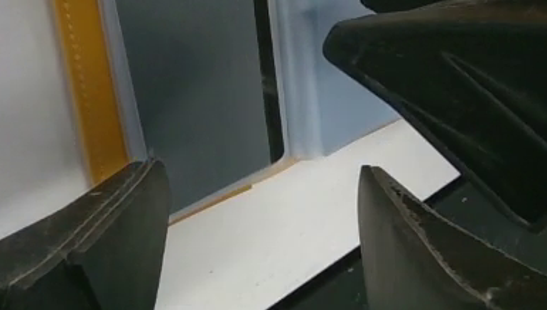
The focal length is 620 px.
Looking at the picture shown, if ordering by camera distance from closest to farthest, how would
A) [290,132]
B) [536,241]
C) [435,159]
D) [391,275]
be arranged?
[391,275]
[290,132]
[435,159]
[536,241]

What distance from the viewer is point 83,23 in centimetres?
17.3

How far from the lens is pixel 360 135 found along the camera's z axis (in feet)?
0.849

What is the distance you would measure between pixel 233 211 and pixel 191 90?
5.7 centimetres

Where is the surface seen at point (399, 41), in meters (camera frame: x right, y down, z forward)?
(0.036, -0.032, 0.172)

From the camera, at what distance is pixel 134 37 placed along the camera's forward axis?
0.588 ft

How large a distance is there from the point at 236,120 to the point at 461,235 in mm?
125

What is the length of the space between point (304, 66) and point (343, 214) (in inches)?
3.17

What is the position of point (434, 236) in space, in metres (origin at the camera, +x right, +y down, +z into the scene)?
(0.025, 0.013, 0.097)

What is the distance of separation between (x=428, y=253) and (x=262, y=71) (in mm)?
134

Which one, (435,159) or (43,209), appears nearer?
(43,209)

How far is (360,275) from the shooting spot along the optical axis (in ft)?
0.976

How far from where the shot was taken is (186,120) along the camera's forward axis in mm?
200

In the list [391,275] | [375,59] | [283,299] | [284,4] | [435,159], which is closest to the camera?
[391,275]

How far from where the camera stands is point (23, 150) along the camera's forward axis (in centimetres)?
17.5

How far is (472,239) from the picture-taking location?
0.098m

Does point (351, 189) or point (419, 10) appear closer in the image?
point (419, 10)

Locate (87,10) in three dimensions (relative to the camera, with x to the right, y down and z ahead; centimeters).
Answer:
(-5.3, -4.1, 17.2)

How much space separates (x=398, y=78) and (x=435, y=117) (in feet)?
0.052

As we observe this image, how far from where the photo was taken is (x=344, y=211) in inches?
10.93

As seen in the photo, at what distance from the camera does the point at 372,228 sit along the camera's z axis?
0.384ft

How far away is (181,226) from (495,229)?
226 millimetres
